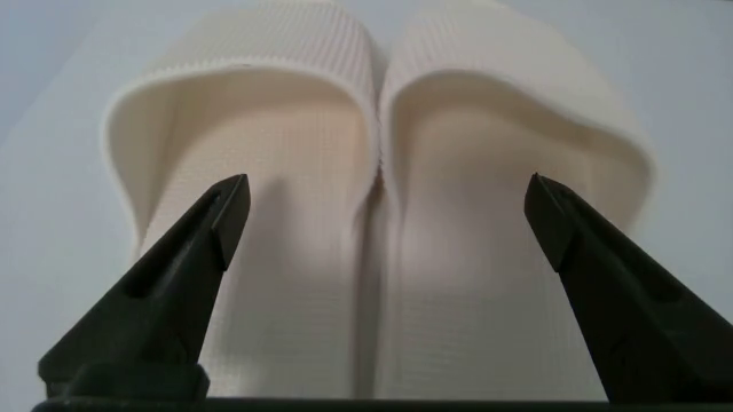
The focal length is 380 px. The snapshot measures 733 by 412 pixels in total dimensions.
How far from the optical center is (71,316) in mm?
137

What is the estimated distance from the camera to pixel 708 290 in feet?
0.458

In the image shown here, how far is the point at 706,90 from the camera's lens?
0.188 metres

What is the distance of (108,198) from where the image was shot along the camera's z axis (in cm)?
16.5
